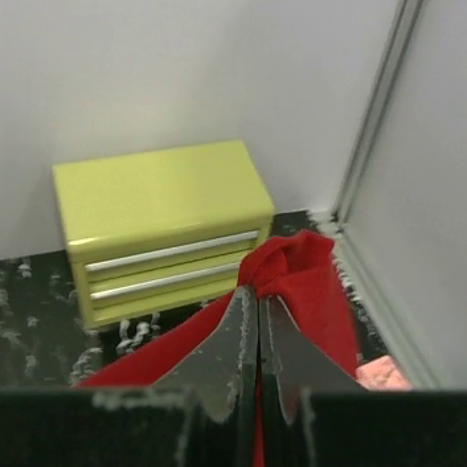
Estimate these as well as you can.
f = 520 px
Q: which direction does the yellow-green drawer chest @ (166, 226) need to be dragged to reach the small pink block @ (384, 372), right or left?
A: Right
Q: Is the yellow-green drawer chest @ (166, 226) too wide for gripper fingers that max out at 200 millimeters?
A: Yes
Q: Which way, up or down in the image, would the small pink block @ (384, 372) have to slide to end up at the yellow-green drawer chest @ (166, 226)?
A: Up
